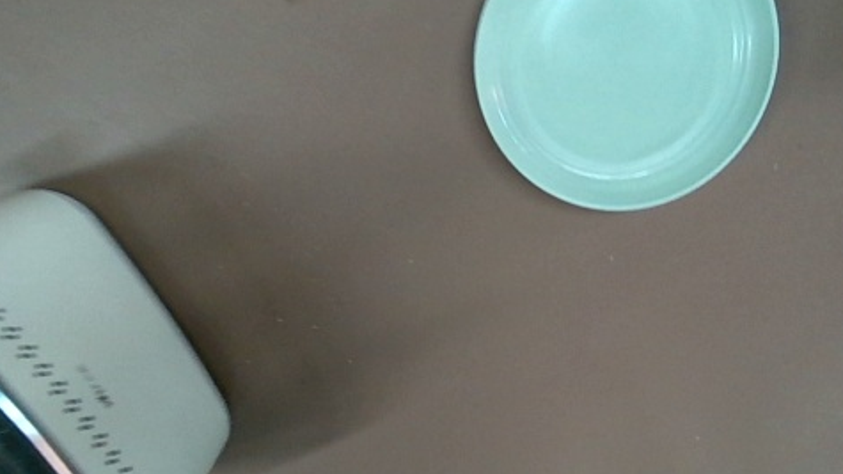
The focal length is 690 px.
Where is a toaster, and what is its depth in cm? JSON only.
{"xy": [68, 414], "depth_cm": 38.7}
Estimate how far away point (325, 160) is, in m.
0.49
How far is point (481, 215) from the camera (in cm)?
50.8
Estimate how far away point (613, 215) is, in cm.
50.9
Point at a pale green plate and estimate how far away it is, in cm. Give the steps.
Position in the image: (627, 38)
Edges: (476, 51), (778, 51)
Apparent size = 778 - 476 = 302 px
Actual size ≈ 19.9 cm
Distance = focal length * actual size / apparent size = 690 * 19.9 / 302 = 45.5 cm
